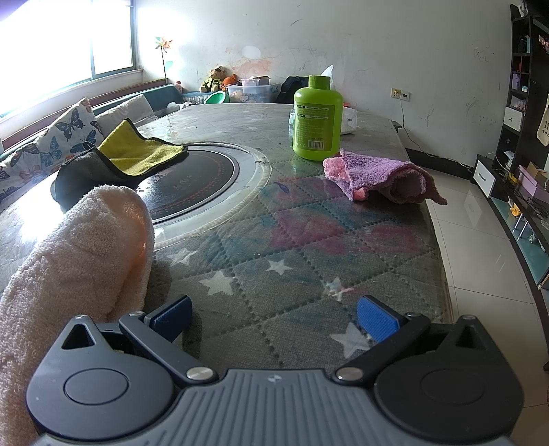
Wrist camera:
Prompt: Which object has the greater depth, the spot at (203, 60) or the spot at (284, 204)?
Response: The spot at (203, 60)

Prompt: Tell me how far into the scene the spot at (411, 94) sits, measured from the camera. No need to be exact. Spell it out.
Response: One hundred seventy-five centimetres

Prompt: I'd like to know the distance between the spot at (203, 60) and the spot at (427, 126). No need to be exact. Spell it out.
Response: Two hundred thirty-five centimetres

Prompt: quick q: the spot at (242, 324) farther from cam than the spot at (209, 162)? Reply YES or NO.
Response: NO

